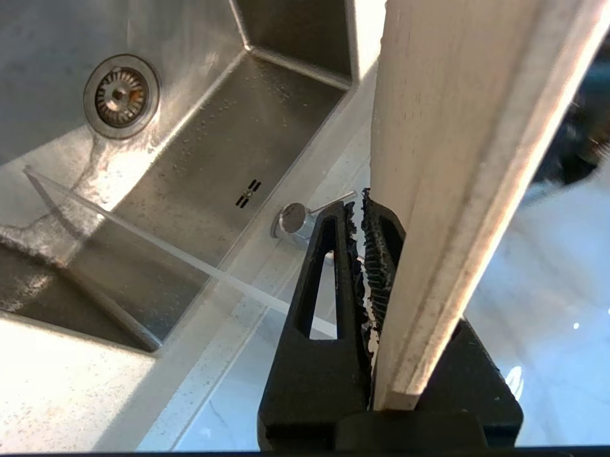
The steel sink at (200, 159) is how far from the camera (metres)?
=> 0.645 m.
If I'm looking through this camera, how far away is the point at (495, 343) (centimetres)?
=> Approximately 56.5 cm.
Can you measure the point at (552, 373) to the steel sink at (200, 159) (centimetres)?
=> Best guess: 59.7 cm.
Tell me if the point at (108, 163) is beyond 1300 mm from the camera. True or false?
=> false
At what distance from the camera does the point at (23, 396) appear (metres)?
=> About 0.359 m from the camera.
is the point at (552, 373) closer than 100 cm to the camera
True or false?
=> true
